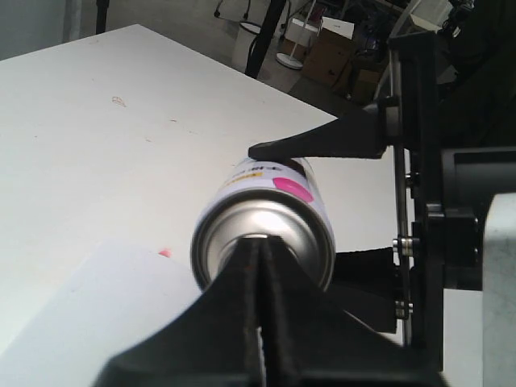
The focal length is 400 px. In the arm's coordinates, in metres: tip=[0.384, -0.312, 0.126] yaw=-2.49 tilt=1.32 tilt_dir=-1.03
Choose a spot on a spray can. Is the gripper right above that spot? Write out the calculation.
Spray can: at (265, 213)
Spot straight below the gripper: below the picture
Error right in the picture ≈ 0.000 m
Error up in the picture ≈ 0.026 m
Picture right, in the arm's axes = (cos(yaw), sin(yaw)) = (cos(-2.49), sin(-2.49)) = (-0.795, -0.606)
Picture up, in the arm's axes = (-sin(yaw), cos(yaw)) = (0.606, -0.795)
Move = error right * picture right + error up * picture up = 0.000 * (-0.795, -0.606) + 0.026 * (0.606, -0.795) = (0.016, -0.021) m
Goal = tip + move = (0.384, -0.312) + (0.016, -0.021) = (0.400, -0.333) m
Length of the move = sqrt(0.016^2 + (-0.021)^2) = 0.026 m
Lined up (within 0.02 m)? 0.026 >= 0.02, so no
